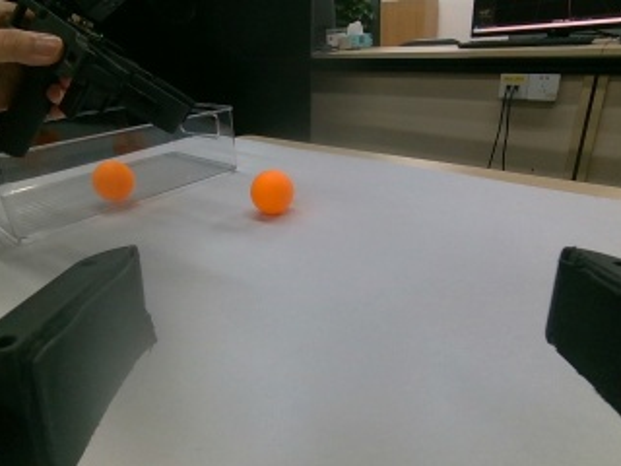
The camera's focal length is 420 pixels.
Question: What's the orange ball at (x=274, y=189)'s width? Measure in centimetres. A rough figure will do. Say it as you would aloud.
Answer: Four centimetres.

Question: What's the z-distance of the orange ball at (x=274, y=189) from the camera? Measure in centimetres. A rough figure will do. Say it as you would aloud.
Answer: Thirty-seven centimetres.

